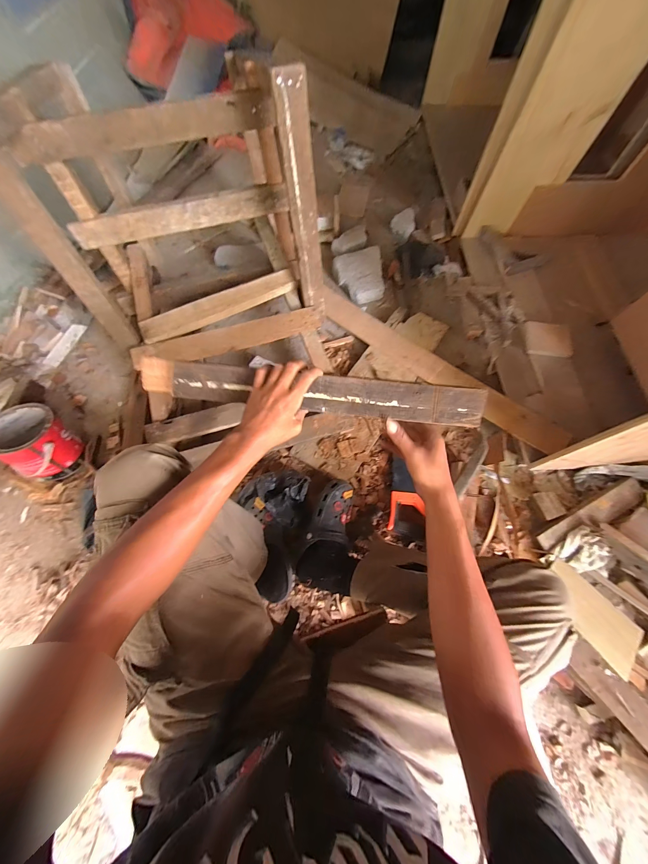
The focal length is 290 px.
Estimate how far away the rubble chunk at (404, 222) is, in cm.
115.5
